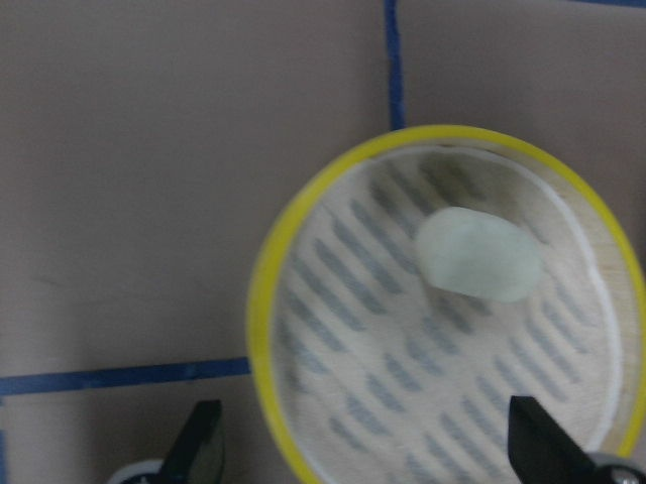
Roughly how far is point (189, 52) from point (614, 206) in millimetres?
298

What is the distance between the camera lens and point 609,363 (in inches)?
10.38

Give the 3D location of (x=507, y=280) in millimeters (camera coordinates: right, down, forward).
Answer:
(88, 18, 228)

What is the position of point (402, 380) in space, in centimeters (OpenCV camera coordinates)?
(4.1, 7.4, 25.2)

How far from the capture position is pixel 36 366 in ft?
0.818

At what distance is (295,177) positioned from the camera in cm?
27.9

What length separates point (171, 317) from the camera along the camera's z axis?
264mm

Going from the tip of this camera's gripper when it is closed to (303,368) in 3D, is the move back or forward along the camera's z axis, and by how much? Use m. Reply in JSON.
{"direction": "forward", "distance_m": 0.076}

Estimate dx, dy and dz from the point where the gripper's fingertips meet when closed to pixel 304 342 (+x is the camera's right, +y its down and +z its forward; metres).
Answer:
(-0.023, -0.007, 0.078)

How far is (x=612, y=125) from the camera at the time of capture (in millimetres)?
328

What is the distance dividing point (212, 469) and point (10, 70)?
235 mm

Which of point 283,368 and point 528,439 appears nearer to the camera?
point 528,439

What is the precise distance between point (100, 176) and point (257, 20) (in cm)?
12.7

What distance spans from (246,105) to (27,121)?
11.6cm

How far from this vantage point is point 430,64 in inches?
11.74

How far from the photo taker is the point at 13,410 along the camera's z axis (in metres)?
0.247

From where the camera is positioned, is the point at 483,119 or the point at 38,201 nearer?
the point at 38,201

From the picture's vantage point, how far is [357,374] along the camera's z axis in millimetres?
245

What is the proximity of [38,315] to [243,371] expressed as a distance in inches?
4.48

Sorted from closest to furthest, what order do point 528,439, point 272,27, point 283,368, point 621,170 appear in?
point 528,439, point 283,368, point 272,27, point 621,170

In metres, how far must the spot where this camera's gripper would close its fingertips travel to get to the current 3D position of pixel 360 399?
0.088

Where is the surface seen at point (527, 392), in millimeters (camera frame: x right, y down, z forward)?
(114, 84, 264)

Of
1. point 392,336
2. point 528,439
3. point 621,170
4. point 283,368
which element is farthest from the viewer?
point 621,170

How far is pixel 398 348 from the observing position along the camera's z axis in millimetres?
253

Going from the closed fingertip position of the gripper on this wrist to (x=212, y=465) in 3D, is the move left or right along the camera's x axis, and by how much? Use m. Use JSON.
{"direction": "left", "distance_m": 0.045}

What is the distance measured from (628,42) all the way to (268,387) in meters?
0.340

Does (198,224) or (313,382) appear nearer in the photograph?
(313,382)
